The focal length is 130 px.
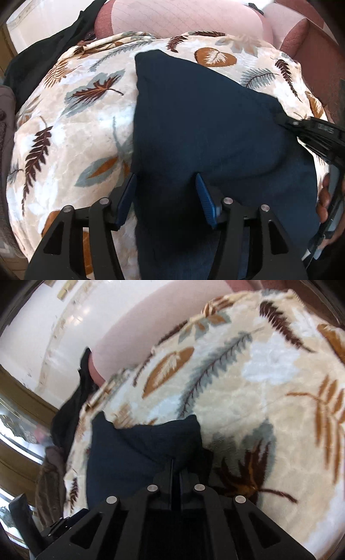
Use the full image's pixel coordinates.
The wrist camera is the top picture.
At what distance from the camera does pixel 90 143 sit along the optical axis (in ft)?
0.557

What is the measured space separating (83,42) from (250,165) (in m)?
0.592

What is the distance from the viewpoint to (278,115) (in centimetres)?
14.8

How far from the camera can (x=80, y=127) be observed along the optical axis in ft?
0.597

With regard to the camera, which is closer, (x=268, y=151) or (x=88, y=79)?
(x=268, y=151)

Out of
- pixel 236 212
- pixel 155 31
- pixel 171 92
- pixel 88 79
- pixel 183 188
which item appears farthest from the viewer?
pixel 155 31

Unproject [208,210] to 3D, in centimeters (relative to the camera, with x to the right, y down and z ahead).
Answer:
(2.7, 4.4, 7.4)

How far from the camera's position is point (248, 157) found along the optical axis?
0.129 metres

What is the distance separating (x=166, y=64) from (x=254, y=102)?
14.3 centimetres

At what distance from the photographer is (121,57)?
286 millimetres

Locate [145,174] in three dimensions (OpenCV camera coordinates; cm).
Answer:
(-2.1, 3.4, 13.3)

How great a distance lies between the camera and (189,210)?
11.2 centimetres

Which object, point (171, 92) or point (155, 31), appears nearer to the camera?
point (171, 92)

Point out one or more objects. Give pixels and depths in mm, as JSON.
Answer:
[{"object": "leaf-print blanket", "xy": [71, 129], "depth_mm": 180}]

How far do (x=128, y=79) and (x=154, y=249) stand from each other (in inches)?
10.84

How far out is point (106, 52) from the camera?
1.033 feet

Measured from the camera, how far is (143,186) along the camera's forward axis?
12.9cm

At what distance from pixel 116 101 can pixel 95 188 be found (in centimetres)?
14.2
